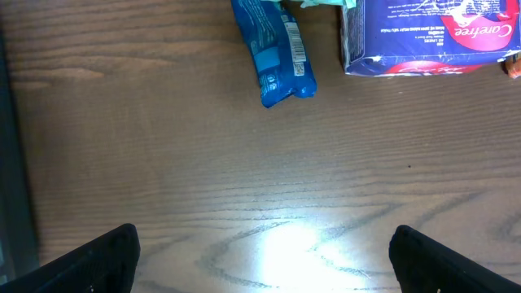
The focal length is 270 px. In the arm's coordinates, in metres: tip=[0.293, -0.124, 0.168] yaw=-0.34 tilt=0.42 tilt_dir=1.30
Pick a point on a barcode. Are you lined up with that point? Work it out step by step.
Barcode: pixel (291, 28)
Spot straight below the gripper: (266, 173)
Offset right in the picture ≈ 0.022 m
Offset up in the picture ≈ 0.134 m
Picture right, in the arm's axes = (cos(yaw), sin(yaw)) = (cos(-0.34), sin(-0.34)) = (0.943, -0.333)
Picture up, in the arm's axes = (-sin(yaw), cos(yaw)) = (0.333, 0.943)
Move = offset right × picture right + offset up × picture up = 0.022 × (0.943, -0.333) + 0.134 × (0.333, 0.943) = (0.065, 0.119) m
Goal = tip + move = (0.293, -0.124) + (0.065, 0.119) = (0.358, -0.005) m
Length of the move = √(0.065² + 0.119²) = 0.136 m
Lined up (within 0.02 m)? 0.136 ≥ 0.02, so no
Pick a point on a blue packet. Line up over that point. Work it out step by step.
Blue packet: pixel (269, 25)
Spot straight below the gripper: (266, 173)
Offset right in the picture ≈ 0.002 m
Offset up in the picture ≈ 0.136 m
Picture right, in the arm's axes = (cos(yaw), sin(yaw)) = (cos(-0.34), sin(-0.34)) = (0.943, -0.333)
Picture up, in the arm's axes = (-sin(yaw), cos(yaw)) = (0.333, 0.943)
Move = offset right × picture right + offset up × picture up = 0.002 × (0.943, -0.333) + 0.136 × (0.333, 0.943) = (0.047, 0.128) m
Goal = tip + move = (0.293, -0.124) + (0.047, 0.128) = (0.340, 0.004) m
Length of the move = √(0.047² + 0.128²) = 0.136 m
Already lined up (within 0.02 m)? 0.136 ≥ 0.02, so no
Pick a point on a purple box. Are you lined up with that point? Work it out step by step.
Purple box: pixel (409, 37)
Spot straight below the gripper: (266, 173)
Offset right in the picture ≈ 0.113 m
Offset up in the picture ≈ 0.118 m
Picture right, in the arm's axes = (cos(yaw), sin(yaw)) = (cos(-0.34), sin(-0.34)) = (0.943, -0.333)
Picture up, in the arm's axes = (-sin(yaw), cos(yaw)) = (0.333, 0.943)
Move = offset right × picture right + offset up × picture up = 0.113 × (0.943, -0.333) + 0.118 × (0.333, 0.943) = (0.146, 0.074) m
Goal = tip + move = (0.293, -0.124) + (0.146, 0.074) = (0.439, -0.050) m
Length of the move = √(0.146² + 0.074²) = 0.164 m
Lined up (within 0.02 m)? 0.164 ≥ 0.02, so no
